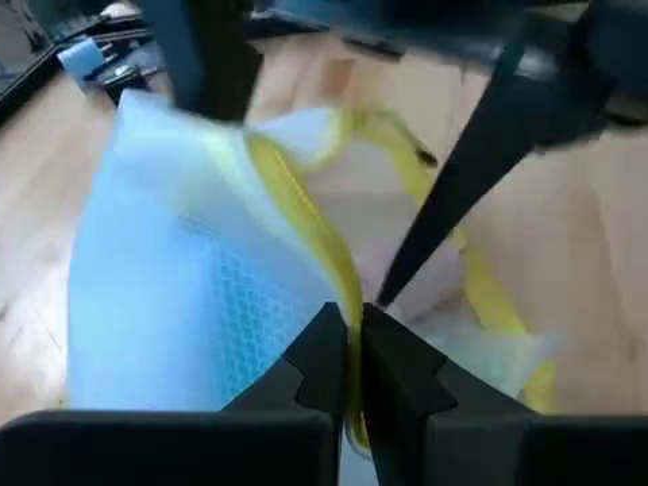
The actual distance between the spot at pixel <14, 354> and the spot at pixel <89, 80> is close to 0.34 metres.
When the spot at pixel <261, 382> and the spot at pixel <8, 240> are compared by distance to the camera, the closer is the spot at pixel <261, 382>.
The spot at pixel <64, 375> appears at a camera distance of 0.25 metres.
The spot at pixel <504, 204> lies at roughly 0.27 metres from the camera.
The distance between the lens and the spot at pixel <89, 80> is 0.48 metres.
